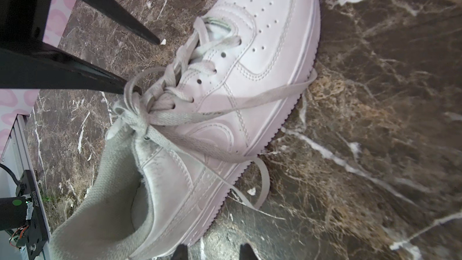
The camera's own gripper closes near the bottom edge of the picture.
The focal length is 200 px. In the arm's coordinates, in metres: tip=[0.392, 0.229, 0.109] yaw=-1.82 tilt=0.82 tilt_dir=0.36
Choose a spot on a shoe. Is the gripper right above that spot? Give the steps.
Shoe: pixel (187, 134)
Going straight down, the gripper lands at: (268, 219)
Error right in the picture ≈ -0.032 m
Error up in the picture ≈ 0.063 m
Picture right, in the arm's axes = (cos(yaw), sin(yaw)) = (cos(-1.82), sin(-1.82)) = (-0.247, -0.969)
Picture up, in the arm's axes = (-sin(yaw), cos(yaw)) = (0.969, -0.247)
Move = error right * picture right + error up * picture up = -0.032 * (-0.247, -0.969) + 0.063 * (0.969, -0.247) = (0.069, 0.015) m
New position = tip + move = (0.392, 0.229) + (0.069, 0.015) = (0.461, 0.244) m
Distance to move = sqrt(0.069^2 + 0.015^2) = 0.071 m
Lined up (within 0.02 m)? 0.071 >= 0.02, so no
